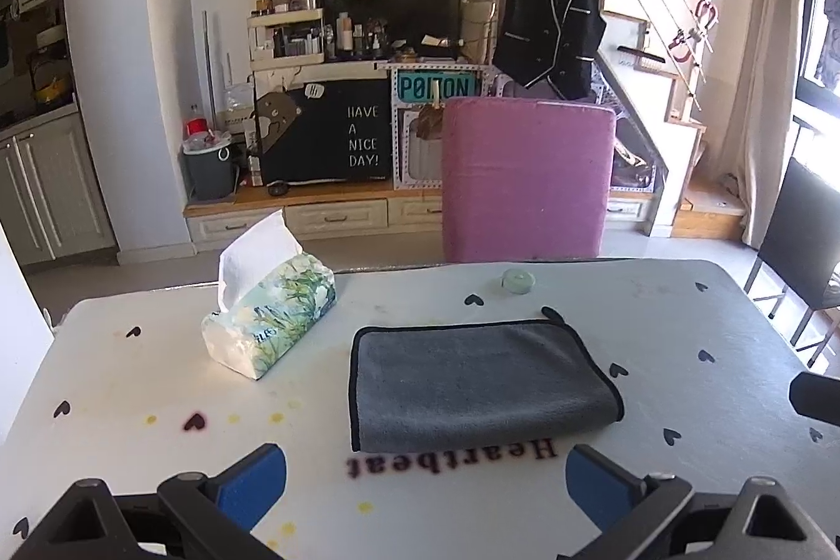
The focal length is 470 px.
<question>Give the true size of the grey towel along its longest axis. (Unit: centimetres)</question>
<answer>30.0 cm</answer>
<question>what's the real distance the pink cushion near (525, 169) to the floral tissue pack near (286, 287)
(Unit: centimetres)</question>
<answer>151.4 cm</answer>
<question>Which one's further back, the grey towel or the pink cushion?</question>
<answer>The pink cushion</answer>
